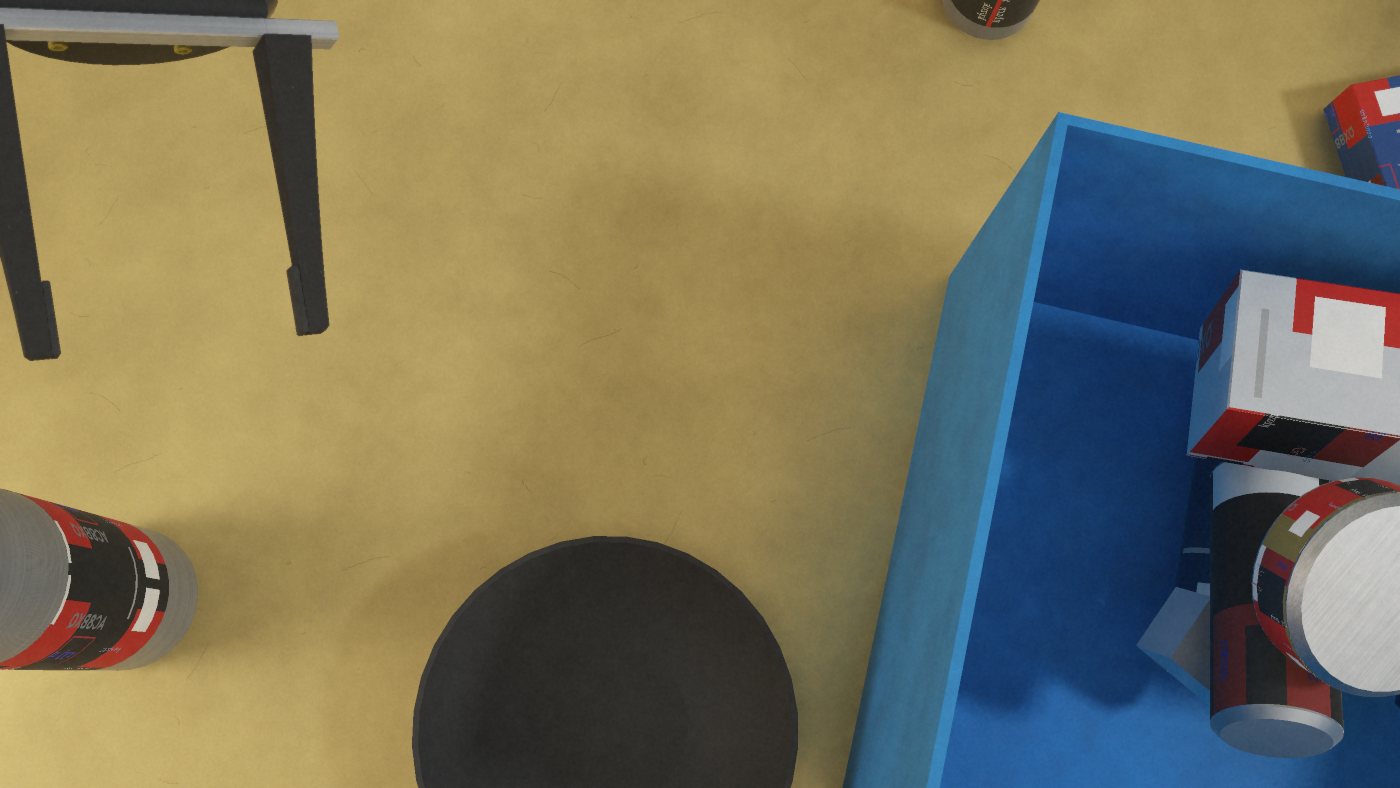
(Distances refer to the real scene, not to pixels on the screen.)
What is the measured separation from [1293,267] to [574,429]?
1.220 ft

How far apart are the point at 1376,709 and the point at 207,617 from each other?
623mm

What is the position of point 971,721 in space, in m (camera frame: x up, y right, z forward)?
(-0.172, 0.143, 0.684)

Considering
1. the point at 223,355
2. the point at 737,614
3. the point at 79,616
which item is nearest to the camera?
the point at 79,616

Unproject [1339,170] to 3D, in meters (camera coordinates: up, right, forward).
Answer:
(0.130, 0.372, 0.756)

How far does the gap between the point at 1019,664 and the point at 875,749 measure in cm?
12.7

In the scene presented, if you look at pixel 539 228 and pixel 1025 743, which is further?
pixel 539 228

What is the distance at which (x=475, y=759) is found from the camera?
25.92 inches

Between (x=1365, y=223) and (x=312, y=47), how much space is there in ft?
1.396

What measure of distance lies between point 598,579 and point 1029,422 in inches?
9.94

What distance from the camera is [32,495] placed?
27.78 inches

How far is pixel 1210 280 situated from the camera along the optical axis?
0.643m

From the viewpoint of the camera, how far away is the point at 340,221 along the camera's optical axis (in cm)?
74.1

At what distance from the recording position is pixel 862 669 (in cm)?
69.2

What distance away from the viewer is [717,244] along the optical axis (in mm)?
741

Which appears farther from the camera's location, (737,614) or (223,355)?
(223,355)

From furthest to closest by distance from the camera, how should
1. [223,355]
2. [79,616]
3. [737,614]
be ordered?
1. [223,355]
2. [737,614]
3. [79,616]

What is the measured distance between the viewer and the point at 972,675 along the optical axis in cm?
68.9

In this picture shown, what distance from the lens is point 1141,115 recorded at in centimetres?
76.1

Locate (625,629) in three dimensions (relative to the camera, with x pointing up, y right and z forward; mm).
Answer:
(-125, -40, 689)

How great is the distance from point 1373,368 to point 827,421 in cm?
27.6

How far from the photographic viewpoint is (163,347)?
0.724 metres

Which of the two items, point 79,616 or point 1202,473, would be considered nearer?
point 79,616
